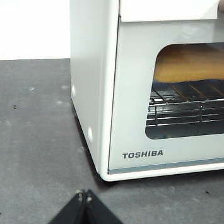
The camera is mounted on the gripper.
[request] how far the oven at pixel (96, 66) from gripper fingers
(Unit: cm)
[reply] 16.2 centimeters from the fingertips.
